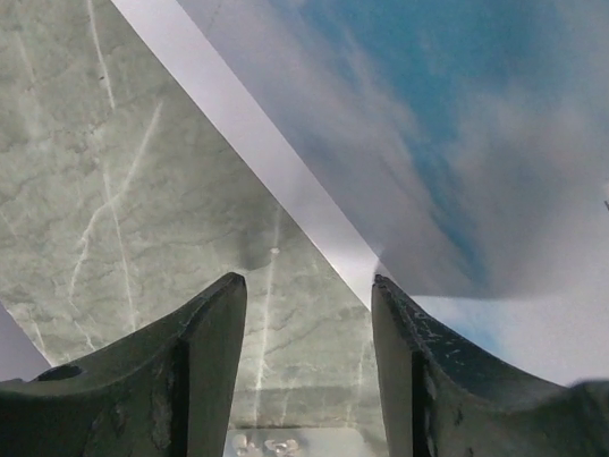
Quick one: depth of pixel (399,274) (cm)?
Roughly 14.6 cm
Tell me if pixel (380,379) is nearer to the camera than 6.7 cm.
No
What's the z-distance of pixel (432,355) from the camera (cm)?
Roughly 8.4 cm
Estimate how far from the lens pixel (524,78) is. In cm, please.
Roughly 10.5 cm
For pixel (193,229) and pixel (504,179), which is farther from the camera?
Pixel (193,229)
